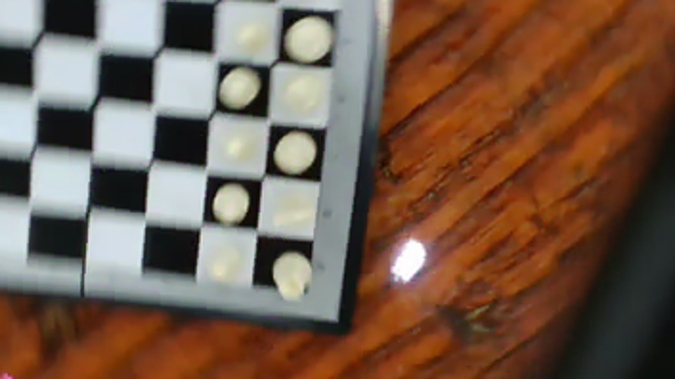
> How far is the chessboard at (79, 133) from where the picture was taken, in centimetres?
33.4
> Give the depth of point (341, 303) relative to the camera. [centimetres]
35.1
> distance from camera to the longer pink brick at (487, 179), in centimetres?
Not visible.
